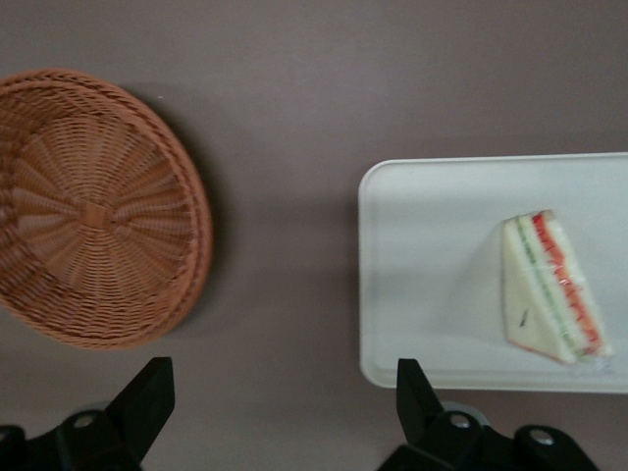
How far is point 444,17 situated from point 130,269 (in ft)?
1.383

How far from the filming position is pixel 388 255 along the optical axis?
0.419m

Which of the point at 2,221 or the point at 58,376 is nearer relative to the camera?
the point at 2,221

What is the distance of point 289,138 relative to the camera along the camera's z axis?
1.302ft

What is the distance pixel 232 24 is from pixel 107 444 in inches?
15.18

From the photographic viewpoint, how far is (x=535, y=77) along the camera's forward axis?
0.358m

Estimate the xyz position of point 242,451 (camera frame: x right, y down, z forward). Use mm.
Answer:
(-100, 287, 514)

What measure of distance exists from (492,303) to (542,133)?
184 millimetres

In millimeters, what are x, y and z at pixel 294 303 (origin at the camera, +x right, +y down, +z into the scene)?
(-26, 74, 447)

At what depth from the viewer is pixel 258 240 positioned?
1.411ft

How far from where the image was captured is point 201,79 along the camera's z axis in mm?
389

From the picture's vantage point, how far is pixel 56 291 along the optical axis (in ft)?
1.485

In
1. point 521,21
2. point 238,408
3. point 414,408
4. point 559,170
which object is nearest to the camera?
point 414,408

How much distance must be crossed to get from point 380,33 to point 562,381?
1.412 feet

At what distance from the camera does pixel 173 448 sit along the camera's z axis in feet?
1.723

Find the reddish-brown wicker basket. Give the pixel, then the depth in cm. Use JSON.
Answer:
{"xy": [93, 210], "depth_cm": 42.5}

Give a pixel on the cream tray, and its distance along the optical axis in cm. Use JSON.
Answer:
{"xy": [422, 295], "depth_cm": 42.7}

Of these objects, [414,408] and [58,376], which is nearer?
[414,408]

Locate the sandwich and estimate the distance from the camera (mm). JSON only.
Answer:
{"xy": [549, 292], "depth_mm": 346}

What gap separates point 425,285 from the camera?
1.389 feet
